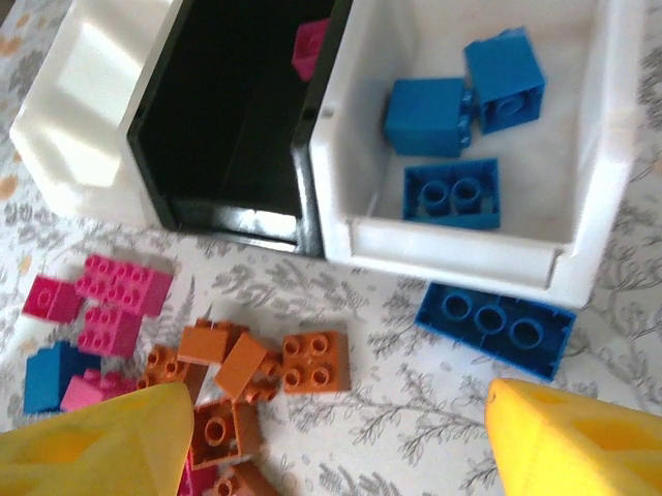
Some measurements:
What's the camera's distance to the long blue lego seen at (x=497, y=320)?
~18.6 centimetres
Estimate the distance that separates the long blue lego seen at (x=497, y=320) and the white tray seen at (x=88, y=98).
~34.2 centimetres
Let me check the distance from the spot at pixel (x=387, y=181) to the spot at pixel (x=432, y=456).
~15.1 centimetres
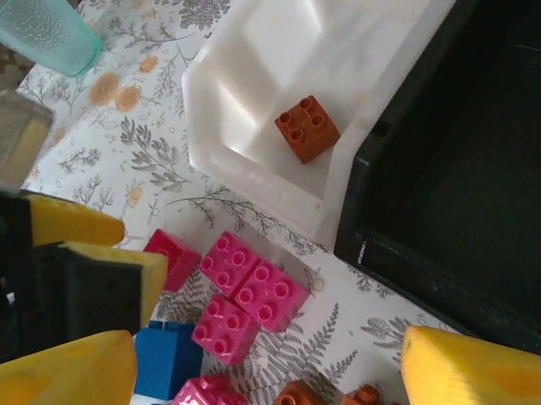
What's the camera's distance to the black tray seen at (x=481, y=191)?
~21.7 centimetres
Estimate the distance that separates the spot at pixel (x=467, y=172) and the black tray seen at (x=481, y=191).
~1.3 centimetres
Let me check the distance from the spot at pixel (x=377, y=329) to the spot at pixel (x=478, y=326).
~6.0 centimetres
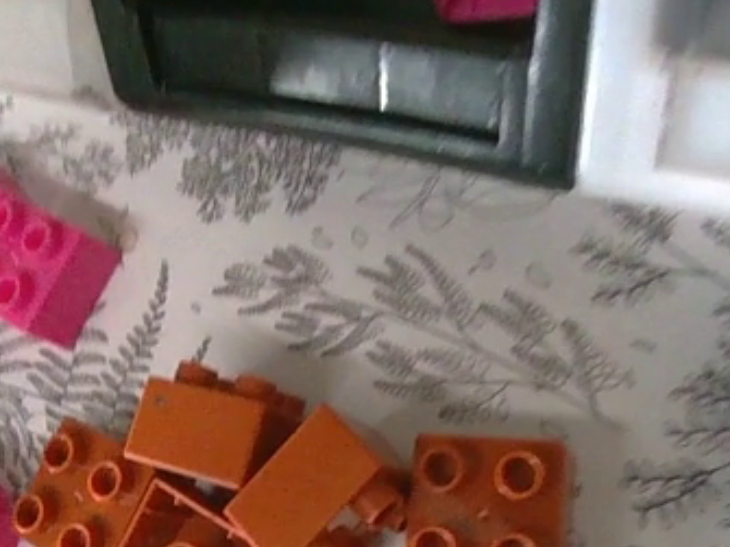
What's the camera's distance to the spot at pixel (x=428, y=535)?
~16.6 centimetres
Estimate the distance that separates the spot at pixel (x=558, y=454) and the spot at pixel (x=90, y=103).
~15.2 centimetres
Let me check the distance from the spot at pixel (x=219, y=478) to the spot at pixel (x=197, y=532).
~2.2 centimetres
